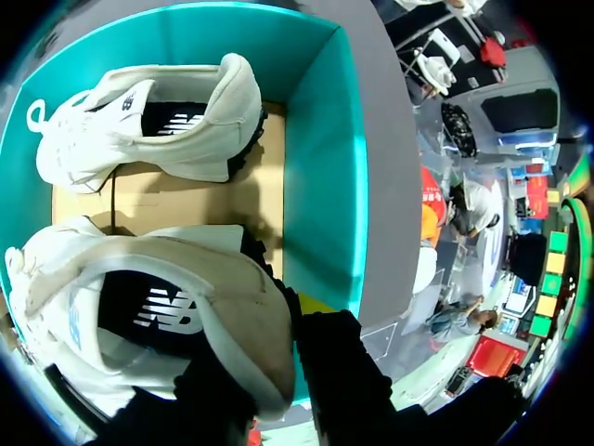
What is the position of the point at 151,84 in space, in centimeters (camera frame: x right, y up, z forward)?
(-10.4, 10.4, 9.3)

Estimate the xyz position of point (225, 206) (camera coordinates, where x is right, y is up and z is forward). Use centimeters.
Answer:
(-6.8, 1.6, 20.8)

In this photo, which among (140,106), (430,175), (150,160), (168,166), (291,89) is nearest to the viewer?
(140,106)

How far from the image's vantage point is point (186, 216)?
7.64 inches

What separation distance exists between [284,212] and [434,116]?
7.496 feet

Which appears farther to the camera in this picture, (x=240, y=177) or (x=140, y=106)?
(x=240, y=177)

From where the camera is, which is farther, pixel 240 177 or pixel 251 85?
pixel 240 177

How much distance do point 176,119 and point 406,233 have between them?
1.228 ft

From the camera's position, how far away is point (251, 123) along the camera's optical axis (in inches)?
4.99

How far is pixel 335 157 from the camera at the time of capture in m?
0.121

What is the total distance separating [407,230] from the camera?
1.017 feet

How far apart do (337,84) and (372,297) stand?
0.308 metres

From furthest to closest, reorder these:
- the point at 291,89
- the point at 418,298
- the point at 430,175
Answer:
the point at 418,298
the point at 430,175
the point at 291,89

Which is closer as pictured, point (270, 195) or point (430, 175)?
point (270, 195)

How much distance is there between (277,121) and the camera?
219 mm

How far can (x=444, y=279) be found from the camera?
1241 mm

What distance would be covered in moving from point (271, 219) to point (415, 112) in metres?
1.912

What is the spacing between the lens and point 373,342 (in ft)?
3.336

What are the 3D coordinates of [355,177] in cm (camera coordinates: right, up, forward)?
(3.7, 2.4, 10.4)

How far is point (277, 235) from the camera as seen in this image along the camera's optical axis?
22.8 centimetres

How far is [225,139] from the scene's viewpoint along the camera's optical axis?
0.415ft

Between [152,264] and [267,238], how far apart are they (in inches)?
6.25

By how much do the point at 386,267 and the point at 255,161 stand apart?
263mm
